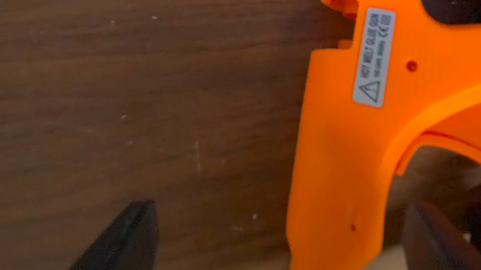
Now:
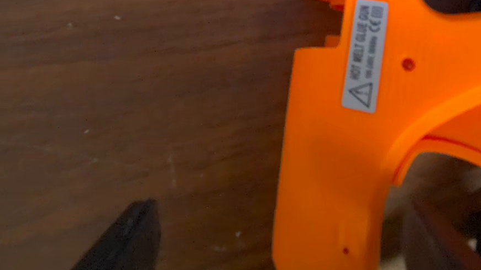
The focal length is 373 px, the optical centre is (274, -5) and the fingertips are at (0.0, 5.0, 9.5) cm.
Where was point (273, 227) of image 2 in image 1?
[287, 209]
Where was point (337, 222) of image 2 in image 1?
[346, 199]
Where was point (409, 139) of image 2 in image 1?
[411, 132]
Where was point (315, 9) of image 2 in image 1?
[330, 17]
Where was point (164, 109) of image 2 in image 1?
[192, 100]
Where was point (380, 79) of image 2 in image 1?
[386, 78]
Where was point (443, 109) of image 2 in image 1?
[442, 106]
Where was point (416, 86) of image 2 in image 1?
[418, 85]
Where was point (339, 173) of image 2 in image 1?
[348, 160]
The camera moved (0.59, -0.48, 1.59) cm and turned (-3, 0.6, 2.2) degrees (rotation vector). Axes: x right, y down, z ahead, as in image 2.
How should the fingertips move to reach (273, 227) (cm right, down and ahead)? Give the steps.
Match in image 1: (287, 209)
Lens distortion: small
With the camera's turn undone = (287, 209) rotated by (3, -0.6, -2.2) degrees = (290, 183)
Shift in y = 183 - 227 = -44 px
Pixels from centre = 183 - (-5) = 188 px
Depth = (focal length × move down - pixels from centre × move ahead) / shift = (373 × (-0.48) - 188 × 1.59) / (-44) = (-179.04 - 298.92) / (-44) = -477.96 / (-44) = 10.9 cm
Right of the camera ≈ 0.0 cm
Down from the camera ≈ 6.3 cm
Offset = (right, down, depth) - fingertips = (0.0, 6.3, 10.9) - (0.0, 5.0, 9.5) = (0.0, 1.3, 1.4) cm
Between the fingers? maybe
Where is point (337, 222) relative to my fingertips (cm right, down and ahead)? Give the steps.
Match in image 1: (346, 199)
Lens distortion: small
With the camera's turn undone = (346, 199) rotated by (3, -0.6, -2.2) degrees = (347, 171)
Shift in y = 171 - 222 = -51 px
Pixels from centre = 171 - (-5) = 176 px
Depth = (focal length × move down - pixels from centre × move ahead) / shift = (373 × (-0.48) - 176 × 1.59) / (-51) = (-179.04 - 279.84) / (-51) = -458.88 / (-51) = 9.0 cm
Right of the camera ≈ 1.5 cm
Down from the camera ≈ 5.1 cm
Offset = (right, down, depth) - fingertips = (1.5, 5.1, 9.0) - (0.0, 5.0, 9.5) = (1.5, 0.1, -0.5) cm
Between the fingers? yes
